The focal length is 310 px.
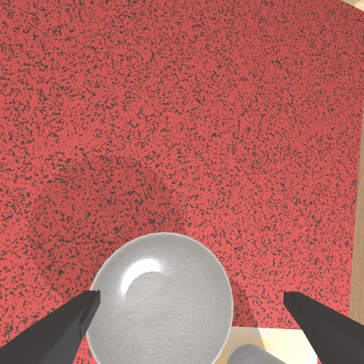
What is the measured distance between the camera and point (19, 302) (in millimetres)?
414

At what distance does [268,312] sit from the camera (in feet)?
1.715

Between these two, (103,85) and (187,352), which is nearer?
(187,352)

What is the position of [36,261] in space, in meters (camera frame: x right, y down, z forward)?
(-0.199, 0.109, 0.428)

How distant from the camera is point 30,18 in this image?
1.570 feet

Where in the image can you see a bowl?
(161,303)

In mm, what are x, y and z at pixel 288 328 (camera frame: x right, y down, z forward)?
(177, 245, 529)

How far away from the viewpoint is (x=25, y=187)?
43.9 cm

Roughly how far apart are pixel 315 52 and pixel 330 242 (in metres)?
0.379

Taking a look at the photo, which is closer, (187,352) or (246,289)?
(187,352)

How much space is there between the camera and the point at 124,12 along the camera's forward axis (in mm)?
529

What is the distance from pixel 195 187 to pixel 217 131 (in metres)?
0.109

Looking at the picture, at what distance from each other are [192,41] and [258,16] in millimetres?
159

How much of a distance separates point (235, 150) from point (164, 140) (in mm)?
129

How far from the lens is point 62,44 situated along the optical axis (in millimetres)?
487

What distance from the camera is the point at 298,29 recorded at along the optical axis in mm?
643

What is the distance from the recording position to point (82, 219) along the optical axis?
455mm
